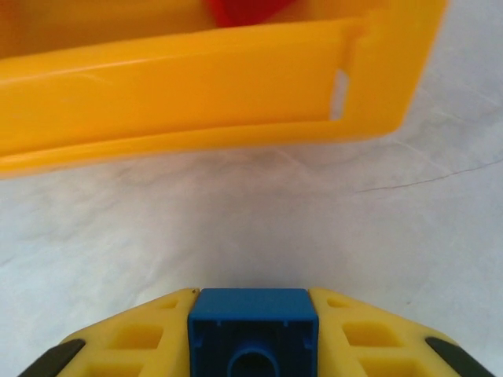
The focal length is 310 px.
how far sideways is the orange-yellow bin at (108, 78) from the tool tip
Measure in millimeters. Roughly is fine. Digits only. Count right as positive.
-30

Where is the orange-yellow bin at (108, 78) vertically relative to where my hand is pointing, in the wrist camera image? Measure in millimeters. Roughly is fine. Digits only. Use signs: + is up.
65

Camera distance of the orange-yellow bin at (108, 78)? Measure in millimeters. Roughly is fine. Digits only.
63

